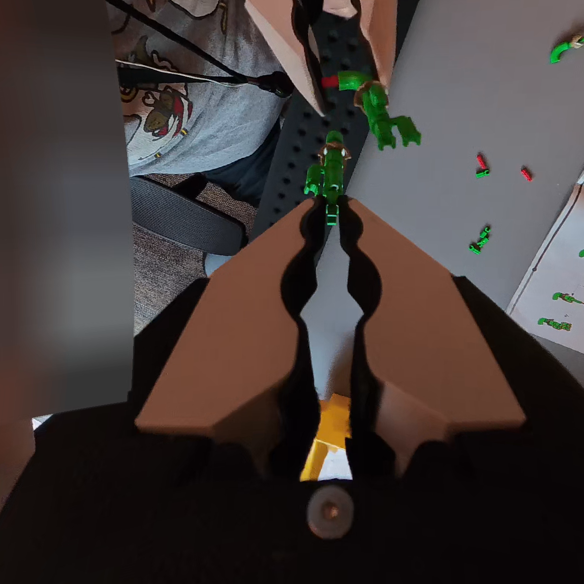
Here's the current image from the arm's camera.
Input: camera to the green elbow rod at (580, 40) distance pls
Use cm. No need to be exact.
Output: roughly 33cm
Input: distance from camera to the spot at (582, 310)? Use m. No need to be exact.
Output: roughly 0.46m
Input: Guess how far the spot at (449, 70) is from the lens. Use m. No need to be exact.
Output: roughly 0.39m
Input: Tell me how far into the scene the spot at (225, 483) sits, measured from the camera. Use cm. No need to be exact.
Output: roughly 6cm
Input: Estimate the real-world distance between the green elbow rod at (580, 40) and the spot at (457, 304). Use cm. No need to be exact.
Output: roughly 43cm
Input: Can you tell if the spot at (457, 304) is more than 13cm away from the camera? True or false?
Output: false
